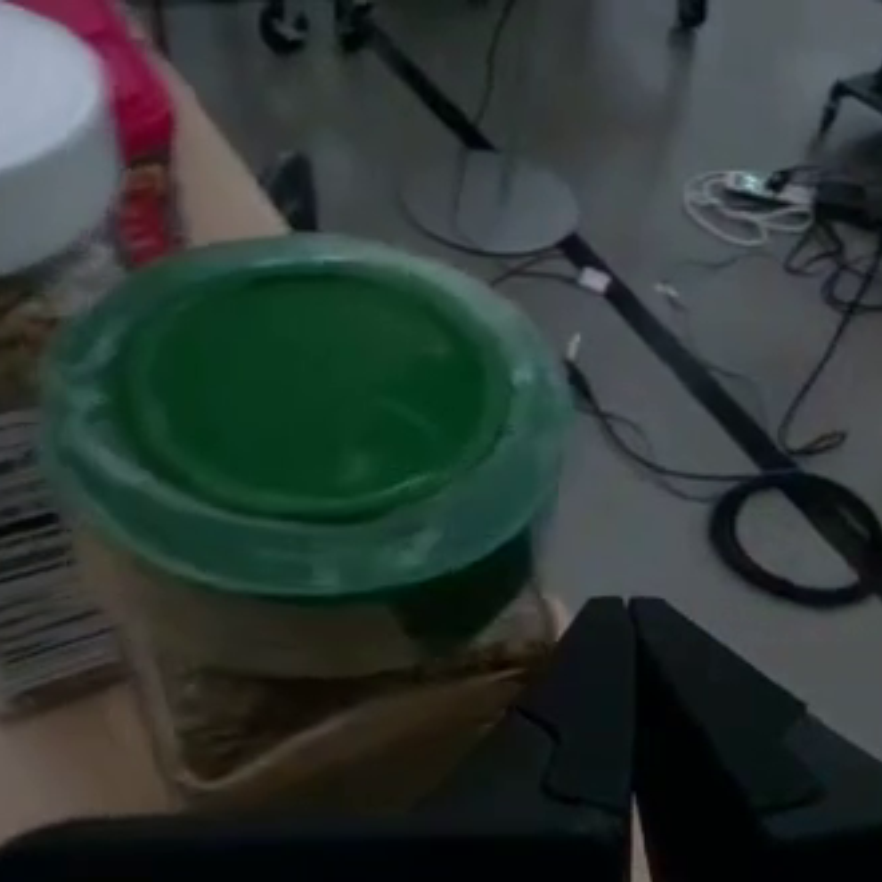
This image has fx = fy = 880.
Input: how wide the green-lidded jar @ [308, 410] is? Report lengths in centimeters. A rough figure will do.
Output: 5 centimeters
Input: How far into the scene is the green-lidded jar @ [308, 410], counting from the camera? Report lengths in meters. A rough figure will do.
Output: 0.08 meters
